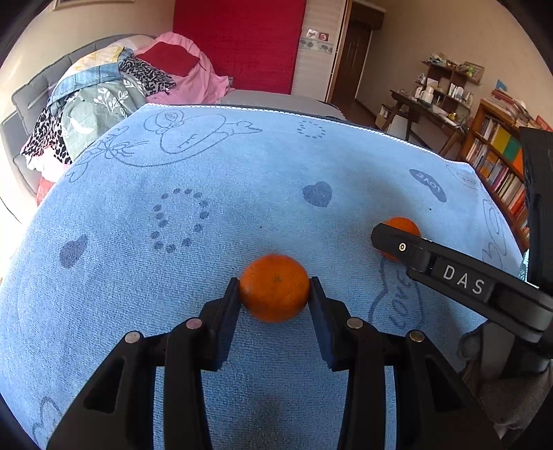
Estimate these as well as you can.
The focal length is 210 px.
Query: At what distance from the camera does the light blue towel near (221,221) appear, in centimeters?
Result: ~16.3 cm
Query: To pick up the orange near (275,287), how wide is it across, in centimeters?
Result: ~3.8 cm
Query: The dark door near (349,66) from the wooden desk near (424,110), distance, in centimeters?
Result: ~374.2 cm
